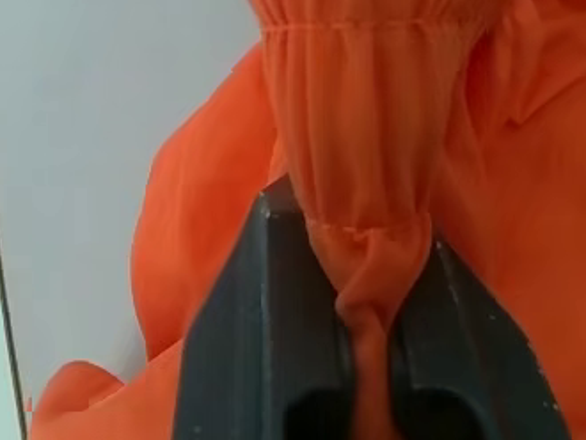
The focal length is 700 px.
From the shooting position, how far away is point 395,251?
0.218ft

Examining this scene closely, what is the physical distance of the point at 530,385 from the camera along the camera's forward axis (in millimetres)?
65

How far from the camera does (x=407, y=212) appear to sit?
0.219 ft

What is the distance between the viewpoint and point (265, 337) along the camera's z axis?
63mm

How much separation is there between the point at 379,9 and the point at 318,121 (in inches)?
0.44

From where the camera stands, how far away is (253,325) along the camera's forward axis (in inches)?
2.55

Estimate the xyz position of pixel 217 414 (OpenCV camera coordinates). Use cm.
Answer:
(-0.6, 1.6, 6.0)

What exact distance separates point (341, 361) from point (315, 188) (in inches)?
0.62

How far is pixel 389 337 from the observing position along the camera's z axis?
6.7cm

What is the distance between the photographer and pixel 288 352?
0.205 ft

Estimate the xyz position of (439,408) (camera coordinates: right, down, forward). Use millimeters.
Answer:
(13, 17, 64)

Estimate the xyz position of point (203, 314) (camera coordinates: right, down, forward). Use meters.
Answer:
(-0.009, 0.009, 0.067)

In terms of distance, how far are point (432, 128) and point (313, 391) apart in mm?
26

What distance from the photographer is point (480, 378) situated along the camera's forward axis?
64 millimetres

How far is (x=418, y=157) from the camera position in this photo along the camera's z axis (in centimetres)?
6.5
